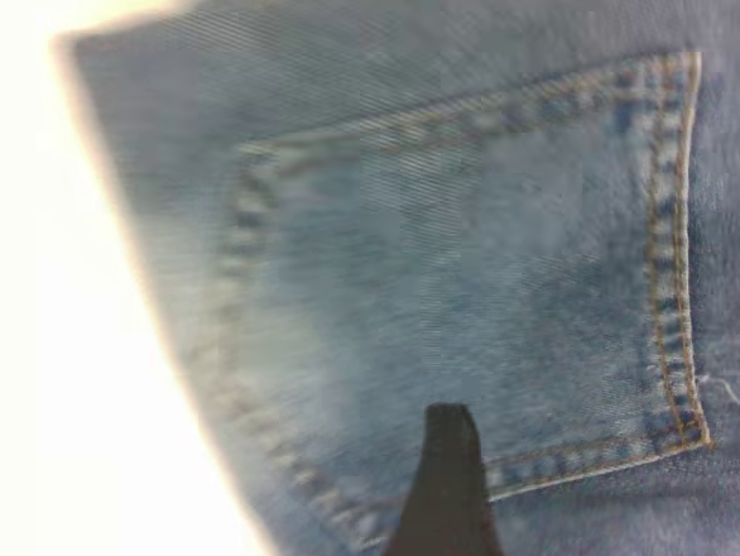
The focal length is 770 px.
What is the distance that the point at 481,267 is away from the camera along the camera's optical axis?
0.212 metres

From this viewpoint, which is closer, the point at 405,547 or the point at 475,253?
the point at 405,547

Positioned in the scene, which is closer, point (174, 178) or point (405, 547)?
point (405, 547)

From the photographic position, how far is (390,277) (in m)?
0.212

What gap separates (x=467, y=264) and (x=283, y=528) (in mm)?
94

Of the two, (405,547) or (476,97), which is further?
(476,97)

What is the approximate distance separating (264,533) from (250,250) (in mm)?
84

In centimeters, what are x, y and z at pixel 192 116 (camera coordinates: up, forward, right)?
(4.2, 20.3, -4.6)

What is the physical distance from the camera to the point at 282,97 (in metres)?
0.201

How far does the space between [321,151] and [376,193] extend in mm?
19

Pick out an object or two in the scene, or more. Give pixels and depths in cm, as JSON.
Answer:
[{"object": "pocket", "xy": [486, 287], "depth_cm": 21.3}]

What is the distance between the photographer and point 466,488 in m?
0.099

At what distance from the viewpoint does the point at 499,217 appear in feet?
0.687

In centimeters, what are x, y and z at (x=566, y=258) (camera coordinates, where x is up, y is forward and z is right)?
(0.5, 21.3, 5.4)

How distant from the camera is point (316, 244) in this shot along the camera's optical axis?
20.9 cm

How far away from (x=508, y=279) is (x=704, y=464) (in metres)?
0.080

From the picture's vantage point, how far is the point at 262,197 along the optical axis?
0.674 ft

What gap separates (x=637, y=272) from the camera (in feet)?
0.700
